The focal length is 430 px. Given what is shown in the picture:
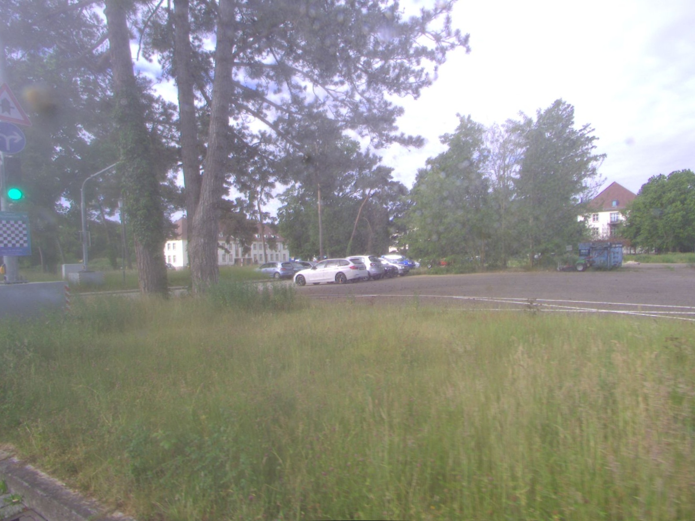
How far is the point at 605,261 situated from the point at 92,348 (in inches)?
1123

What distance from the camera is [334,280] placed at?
79.2ft

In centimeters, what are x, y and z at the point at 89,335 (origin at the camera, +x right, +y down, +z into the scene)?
(-412, 115, 689)

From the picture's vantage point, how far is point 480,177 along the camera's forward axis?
27805 mm

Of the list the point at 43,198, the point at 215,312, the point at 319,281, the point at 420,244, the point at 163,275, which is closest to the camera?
the point at 215,312

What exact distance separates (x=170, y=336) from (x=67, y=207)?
123 ft

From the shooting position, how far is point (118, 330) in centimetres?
756

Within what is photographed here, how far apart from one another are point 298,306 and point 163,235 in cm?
493

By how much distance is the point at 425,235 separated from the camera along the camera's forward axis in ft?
94.8

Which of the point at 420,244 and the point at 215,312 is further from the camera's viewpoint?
the point at 420,244

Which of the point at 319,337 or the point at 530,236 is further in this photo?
the point at 530,236

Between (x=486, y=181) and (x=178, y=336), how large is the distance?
2484 centimetres

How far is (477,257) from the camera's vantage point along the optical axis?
1086 inches

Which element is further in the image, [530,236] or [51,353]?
[530,236]

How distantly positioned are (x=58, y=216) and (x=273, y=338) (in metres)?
36.7

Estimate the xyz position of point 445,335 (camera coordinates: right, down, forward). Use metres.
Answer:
(1.32, 0.97, 5.68)

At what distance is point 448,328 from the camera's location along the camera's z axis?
241 inches

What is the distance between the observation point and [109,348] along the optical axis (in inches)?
229

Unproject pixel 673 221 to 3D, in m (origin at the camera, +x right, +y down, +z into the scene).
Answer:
(47.12, -5.42, 60.59)

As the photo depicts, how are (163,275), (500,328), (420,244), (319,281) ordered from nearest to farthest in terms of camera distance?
(500,328)
(163,275)
(319,281)
(420,244)

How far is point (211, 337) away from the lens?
6161mm

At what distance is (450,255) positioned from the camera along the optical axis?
1219 inches

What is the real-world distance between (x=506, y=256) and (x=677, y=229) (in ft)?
159
